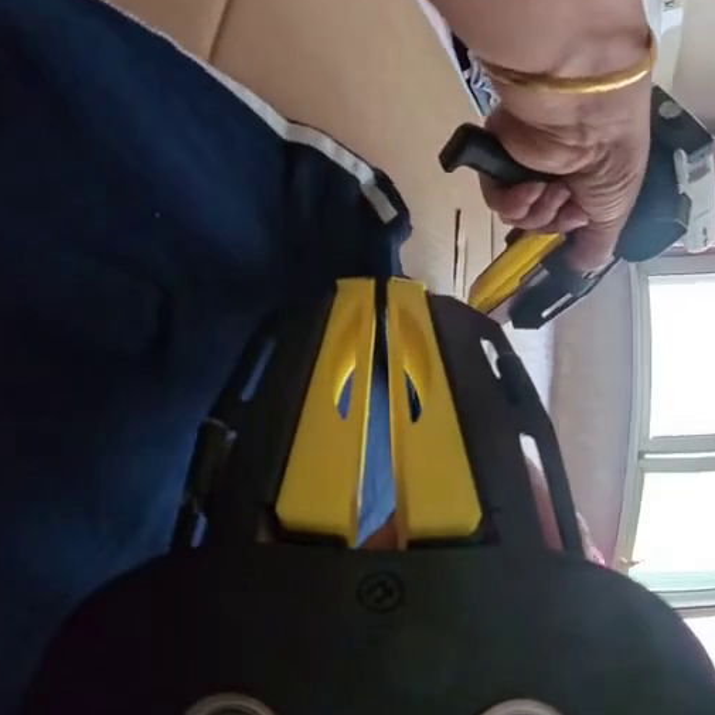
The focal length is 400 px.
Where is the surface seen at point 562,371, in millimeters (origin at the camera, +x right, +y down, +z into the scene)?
(1887, 179, 3398)

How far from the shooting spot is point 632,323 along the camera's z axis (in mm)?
3106

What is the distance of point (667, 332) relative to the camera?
10.303 feet

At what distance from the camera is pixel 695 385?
302.7cm

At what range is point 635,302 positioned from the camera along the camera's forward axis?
3.069 m

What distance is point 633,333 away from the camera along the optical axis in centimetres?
310.7

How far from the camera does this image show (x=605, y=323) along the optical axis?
320.9 cm

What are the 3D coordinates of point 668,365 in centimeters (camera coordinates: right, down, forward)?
(298.7, 19.8, 315.0)

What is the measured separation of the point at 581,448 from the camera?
132.25 inches

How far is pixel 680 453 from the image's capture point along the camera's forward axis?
3.117m

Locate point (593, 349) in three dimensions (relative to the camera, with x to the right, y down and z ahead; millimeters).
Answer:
(2161, -16, 3272)

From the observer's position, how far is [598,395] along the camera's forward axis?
328.3 cm
